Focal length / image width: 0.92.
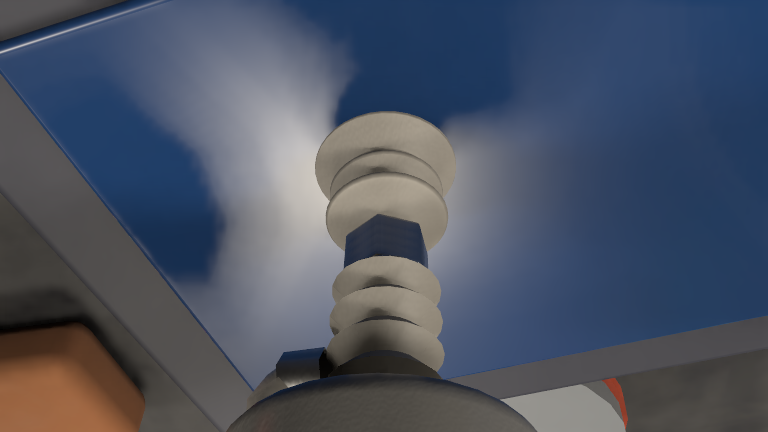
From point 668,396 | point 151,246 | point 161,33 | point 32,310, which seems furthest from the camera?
point 668,396

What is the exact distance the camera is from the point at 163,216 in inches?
5.19

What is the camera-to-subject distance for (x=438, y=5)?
104 millimetres

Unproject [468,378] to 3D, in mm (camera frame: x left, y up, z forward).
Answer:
(-21, -41, 176)

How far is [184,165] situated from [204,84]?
0.69 inches

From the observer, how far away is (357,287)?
10.0 centimetres

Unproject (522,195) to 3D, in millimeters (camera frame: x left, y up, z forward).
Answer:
(-26, 4, 131)

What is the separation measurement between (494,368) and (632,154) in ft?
0.219

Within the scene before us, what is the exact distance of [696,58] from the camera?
11.2cm

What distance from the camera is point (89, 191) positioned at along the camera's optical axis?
0.131m

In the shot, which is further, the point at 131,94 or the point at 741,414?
the point at 741,414

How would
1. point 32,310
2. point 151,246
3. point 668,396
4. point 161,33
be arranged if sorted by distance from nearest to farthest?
1. point 161,33
2. point 151,246
3. point 32,310
4. point 668,396

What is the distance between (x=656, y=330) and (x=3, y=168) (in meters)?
0.138

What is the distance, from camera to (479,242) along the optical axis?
139mm

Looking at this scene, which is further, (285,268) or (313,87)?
(285,268)

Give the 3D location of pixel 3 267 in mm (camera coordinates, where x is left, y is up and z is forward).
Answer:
(132, -18, 246)

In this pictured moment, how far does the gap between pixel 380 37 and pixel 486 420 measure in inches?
2.41

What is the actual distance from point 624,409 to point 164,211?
0.191 metres

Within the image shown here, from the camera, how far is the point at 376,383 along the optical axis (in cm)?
7.0

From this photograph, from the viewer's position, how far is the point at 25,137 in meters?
0.122

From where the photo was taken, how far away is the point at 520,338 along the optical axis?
16.1cm

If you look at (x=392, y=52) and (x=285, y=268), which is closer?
(x=392, y=52)

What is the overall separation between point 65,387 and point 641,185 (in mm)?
212
